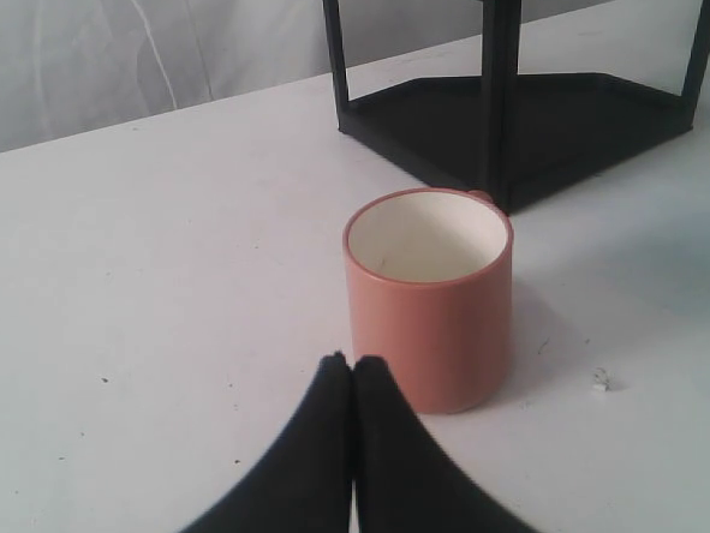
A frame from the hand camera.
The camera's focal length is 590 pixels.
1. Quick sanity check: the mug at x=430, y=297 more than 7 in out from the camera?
yes
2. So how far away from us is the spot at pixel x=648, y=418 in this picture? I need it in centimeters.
28.9 cm
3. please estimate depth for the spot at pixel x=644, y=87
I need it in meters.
0.532 m
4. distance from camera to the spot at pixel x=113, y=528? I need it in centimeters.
26.5 cm
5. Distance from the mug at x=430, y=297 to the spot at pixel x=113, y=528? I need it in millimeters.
172 mm
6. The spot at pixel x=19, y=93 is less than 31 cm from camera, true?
no
